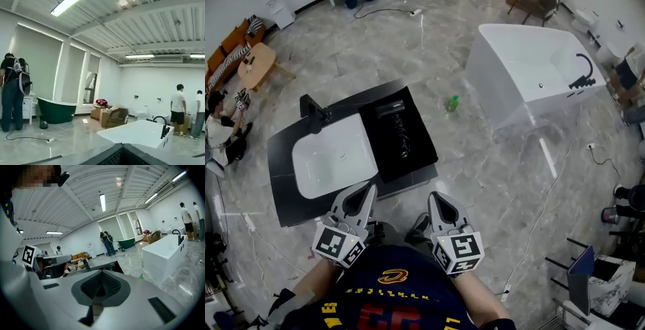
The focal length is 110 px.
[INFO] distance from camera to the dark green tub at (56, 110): 3.04 m
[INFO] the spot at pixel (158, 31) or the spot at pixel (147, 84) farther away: the spot at pixel (147, 84)
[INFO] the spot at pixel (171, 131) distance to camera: 1.71 m
